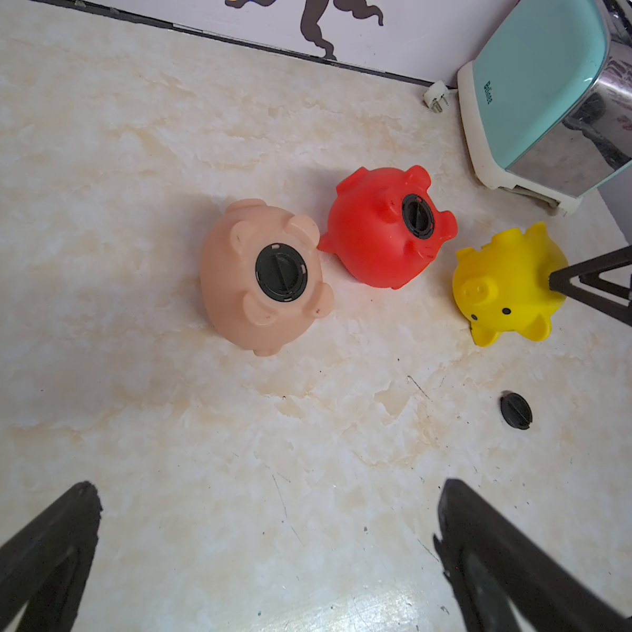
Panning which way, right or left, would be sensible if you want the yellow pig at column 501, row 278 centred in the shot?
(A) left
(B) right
(B) right

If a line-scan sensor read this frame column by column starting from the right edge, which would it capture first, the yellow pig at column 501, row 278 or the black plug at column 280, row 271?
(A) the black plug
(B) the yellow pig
(B) the yellow pig

